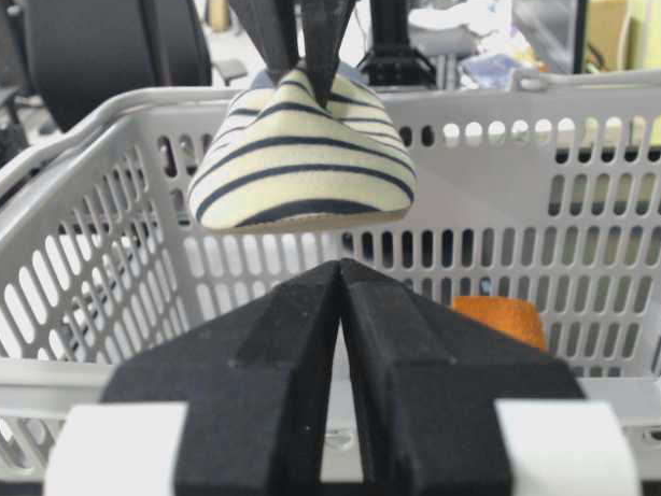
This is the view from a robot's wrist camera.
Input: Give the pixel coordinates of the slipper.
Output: x=301, y=164
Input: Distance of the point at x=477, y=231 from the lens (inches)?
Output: 16.8 inches
